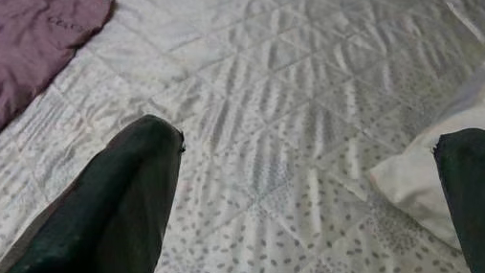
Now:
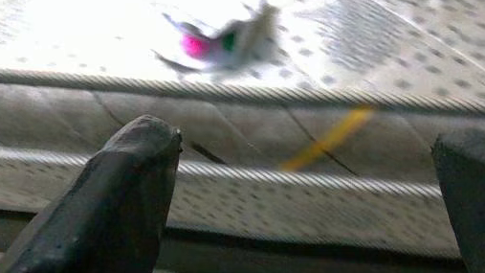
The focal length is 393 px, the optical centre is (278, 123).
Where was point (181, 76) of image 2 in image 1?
out of view
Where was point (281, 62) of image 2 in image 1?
out of view
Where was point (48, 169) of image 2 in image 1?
out of view
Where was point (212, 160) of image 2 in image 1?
out of view
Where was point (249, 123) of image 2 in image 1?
out of view
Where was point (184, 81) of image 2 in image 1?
out of view
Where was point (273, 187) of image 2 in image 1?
out of view
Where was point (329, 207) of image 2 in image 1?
out of view
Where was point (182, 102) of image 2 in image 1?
out of view
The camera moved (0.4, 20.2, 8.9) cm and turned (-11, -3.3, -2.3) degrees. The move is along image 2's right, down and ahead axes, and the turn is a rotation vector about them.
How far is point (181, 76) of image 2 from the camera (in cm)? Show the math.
Same point in image 1: out of view, so can't triangulate
Depth: about 30.5 cm
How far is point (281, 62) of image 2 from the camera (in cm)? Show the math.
Same point in image 1: out of view, so can't triangulate
Depth: about 30.8 cm
